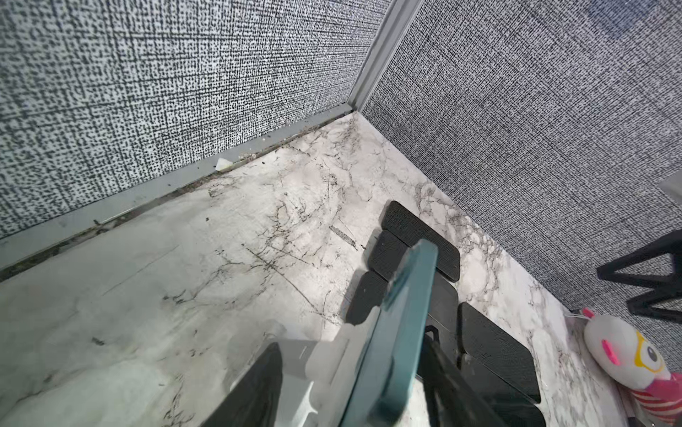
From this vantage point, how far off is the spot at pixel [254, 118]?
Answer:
about 33.0 cm
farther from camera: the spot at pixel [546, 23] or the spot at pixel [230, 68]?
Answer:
the spot at pixel [546, 23]
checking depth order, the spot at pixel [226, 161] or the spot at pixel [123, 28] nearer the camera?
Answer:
the spot at pixel [123, 28]
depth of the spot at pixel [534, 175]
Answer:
about 49.3 cm
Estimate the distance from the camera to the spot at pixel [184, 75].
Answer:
about 21.9 cm
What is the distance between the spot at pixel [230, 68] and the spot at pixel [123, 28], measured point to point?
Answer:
about 9.6 cm
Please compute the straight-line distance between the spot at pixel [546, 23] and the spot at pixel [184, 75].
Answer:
about 52.7 cm
